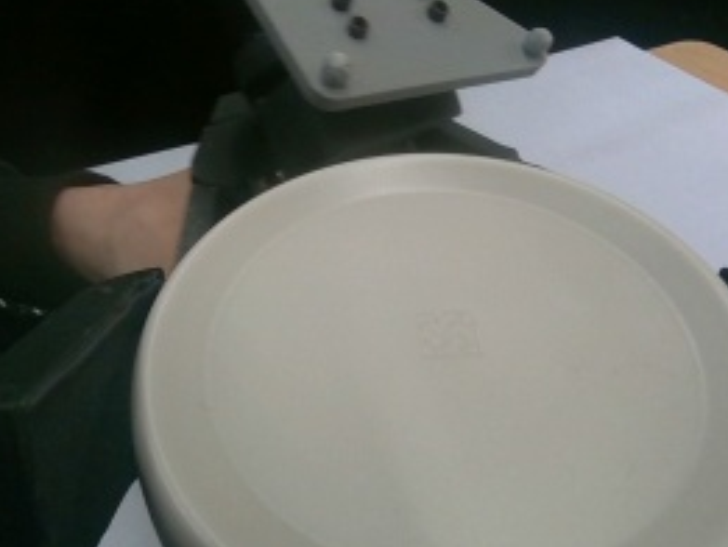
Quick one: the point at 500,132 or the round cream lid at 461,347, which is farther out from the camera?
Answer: point at 500,132
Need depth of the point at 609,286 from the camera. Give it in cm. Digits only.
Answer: 8.0
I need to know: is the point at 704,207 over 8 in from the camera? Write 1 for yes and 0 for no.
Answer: 1
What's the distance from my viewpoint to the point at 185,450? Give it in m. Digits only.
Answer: 0.065
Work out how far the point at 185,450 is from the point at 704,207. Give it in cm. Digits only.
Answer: 38.7
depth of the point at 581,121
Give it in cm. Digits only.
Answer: 45.6
